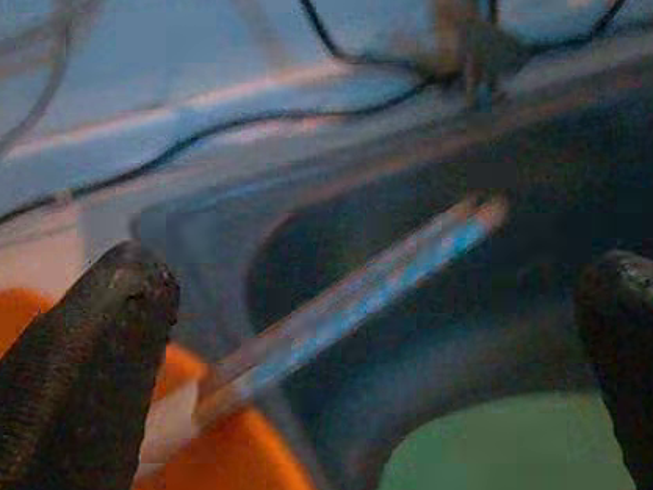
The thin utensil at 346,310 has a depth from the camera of 12.5 cm.
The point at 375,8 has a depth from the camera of 44.1 cm.
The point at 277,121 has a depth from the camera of 44.4 cm.
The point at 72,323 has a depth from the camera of 7.6 cm.
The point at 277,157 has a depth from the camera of 42.0 cm.
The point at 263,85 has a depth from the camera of 43.7 cm.
